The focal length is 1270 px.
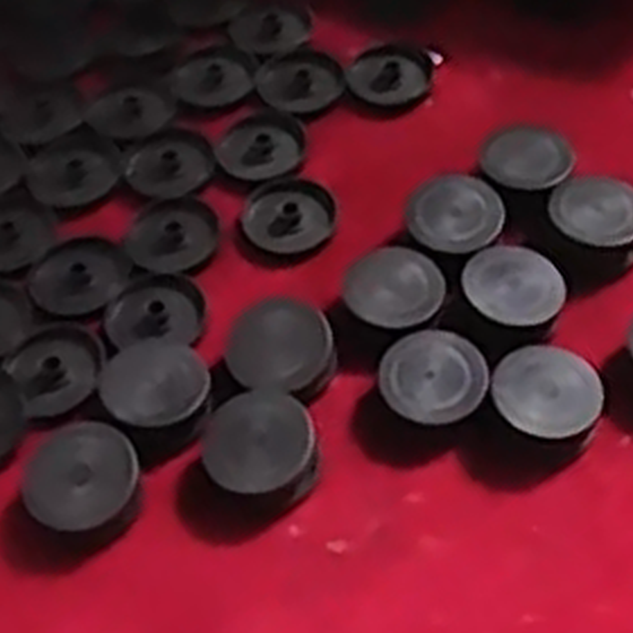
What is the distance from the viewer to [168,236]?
44.3 cm

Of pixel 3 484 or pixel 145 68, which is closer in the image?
pixel 3 484

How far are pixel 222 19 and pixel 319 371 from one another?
0.569 feet

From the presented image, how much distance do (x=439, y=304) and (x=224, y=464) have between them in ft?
0.28

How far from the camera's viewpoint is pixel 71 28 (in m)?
0.51

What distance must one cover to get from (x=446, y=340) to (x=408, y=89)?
12.2cm

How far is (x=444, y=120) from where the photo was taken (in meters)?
0.47

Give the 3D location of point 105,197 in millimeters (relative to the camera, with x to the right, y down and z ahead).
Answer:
(-76, -43, 458)

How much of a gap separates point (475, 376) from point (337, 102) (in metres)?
0.14

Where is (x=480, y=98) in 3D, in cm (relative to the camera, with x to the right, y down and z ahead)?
(6.2, -8.2, 47.2)

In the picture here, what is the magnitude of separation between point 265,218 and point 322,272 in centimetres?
3.0

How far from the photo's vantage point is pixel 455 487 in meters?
0.38

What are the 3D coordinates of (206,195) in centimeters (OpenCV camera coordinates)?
(-3.9, -4.3, 45.3)

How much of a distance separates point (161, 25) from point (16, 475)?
197 millimetres

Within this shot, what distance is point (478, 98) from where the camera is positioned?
1.549 feet

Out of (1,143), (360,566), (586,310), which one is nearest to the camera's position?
(360,566)

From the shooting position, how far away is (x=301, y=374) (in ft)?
1.30

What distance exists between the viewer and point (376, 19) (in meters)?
0.49

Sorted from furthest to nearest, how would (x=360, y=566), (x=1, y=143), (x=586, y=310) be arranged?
(x=1, y=143)
(x=586, y=310)
(x=360, y=566)

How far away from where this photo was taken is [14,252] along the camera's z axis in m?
0.45

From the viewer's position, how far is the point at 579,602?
0.36 metres

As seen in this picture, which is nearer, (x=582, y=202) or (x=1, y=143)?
(x=582, y=202)

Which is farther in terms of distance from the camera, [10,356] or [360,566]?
[10,356]
